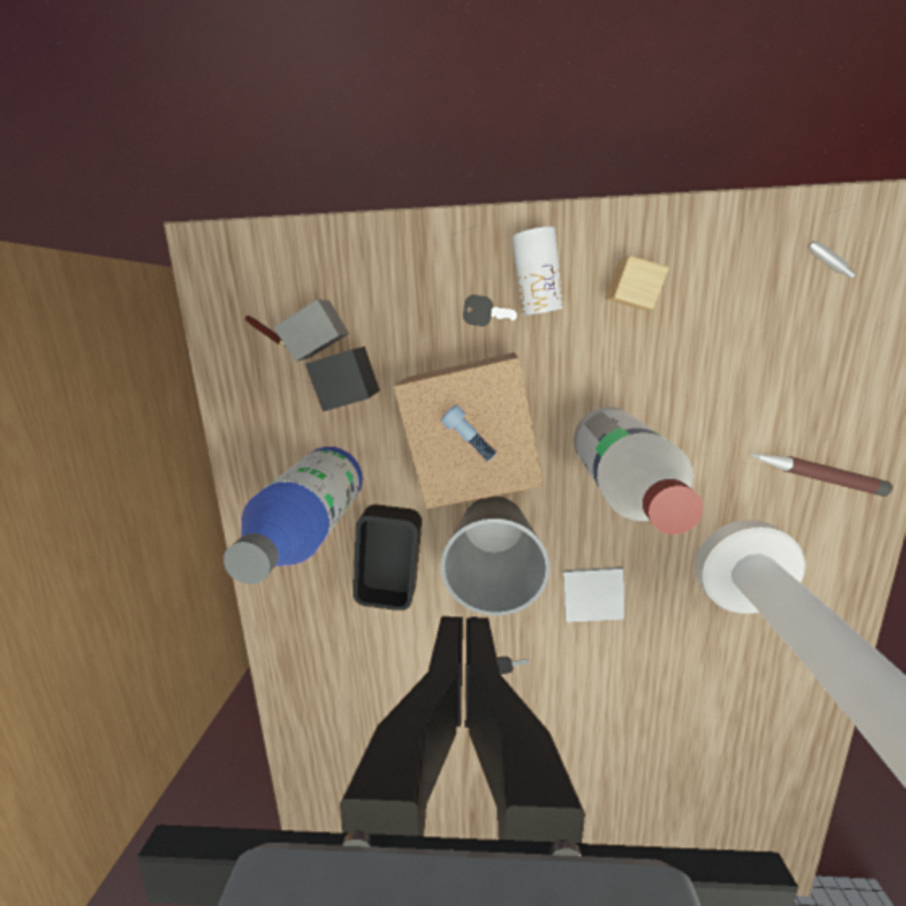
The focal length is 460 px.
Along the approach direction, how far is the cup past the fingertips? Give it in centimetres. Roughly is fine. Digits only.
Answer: 29
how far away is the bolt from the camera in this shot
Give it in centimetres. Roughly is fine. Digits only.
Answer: 35
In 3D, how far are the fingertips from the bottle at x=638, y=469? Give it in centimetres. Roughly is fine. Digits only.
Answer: 20
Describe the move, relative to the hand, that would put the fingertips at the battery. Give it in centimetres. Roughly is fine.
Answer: 5 to the right; 13 up; 26 forward
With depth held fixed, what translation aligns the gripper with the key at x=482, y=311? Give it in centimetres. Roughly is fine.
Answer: 1 to the right; 10 up
